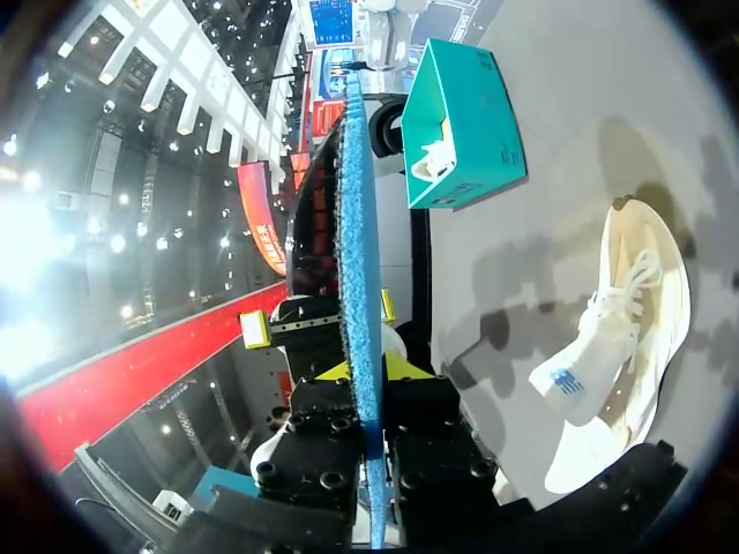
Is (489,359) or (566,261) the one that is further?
(489,359)

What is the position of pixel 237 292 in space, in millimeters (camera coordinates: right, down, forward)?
(-3890, 754, 6140)

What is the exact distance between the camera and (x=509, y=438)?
35.8 centimetres

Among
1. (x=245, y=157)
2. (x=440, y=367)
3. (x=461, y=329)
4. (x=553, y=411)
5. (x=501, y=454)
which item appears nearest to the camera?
(x=553, y=411)

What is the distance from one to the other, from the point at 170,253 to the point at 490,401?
19.415 feet

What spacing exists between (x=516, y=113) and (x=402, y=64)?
215.28 inches

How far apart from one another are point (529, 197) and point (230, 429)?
7.95 metres

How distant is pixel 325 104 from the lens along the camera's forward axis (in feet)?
18.51

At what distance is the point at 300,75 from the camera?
5.90 m

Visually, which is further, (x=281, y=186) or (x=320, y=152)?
(x=281, y=186)

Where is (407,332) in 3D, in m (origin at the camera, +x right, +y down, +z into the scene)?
(0.356, 0.742, 2.630)

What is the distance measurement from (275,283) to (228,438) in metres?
4.94

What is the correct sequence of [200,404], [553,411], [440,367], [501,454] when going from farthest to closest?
1. [200,404]
2. [440,367]
3. [501,454]
4. [553,411]

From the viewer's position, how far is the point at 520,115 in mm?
313

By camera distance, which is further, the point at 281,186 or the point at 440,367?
the point at 281,186

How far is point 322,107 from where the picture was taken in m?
5.65

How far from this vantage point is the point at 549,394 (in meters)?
0.12

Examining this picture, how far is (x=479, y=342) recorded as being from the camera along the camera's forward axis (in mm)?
552

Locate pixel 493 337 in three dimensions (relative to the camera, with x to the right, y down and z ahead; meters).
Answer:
(0.264, 0.160, 0.484)

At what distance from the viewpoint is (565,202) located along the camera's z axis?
0.26 m

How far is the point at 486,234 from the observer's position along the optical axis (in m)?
0.51

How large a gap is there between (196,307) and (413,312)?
5.15m

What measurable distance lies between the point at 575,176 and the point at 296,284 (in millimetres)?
2695
